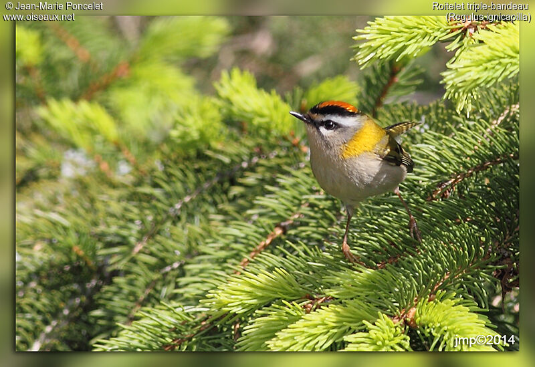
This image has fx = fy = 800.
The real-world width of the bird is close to 1.6 inches.
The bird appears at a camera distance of 11.2 inches.
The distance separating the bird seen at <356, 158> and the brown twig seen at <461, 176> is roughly 1.4 inches.
